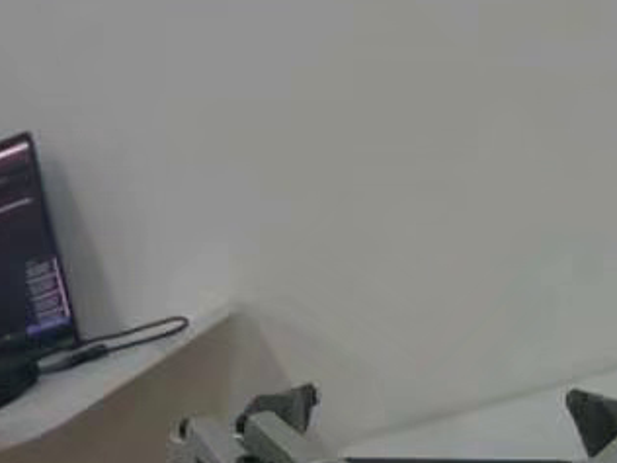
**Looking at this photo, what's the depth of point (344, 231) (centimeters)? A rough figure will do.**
74 centimeters.

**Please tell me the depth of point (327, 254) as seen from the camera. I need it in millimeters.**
748 millimeters.

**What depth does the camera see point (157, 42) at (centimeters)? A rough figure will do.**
80 centimeters.

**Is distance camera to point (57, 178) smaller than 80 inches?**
Yes.

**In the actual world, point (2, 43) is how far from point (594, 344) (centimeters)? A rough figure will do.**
79 centimeters.

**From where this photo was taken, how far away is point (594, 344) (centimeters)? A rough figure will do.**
66 centimeters.

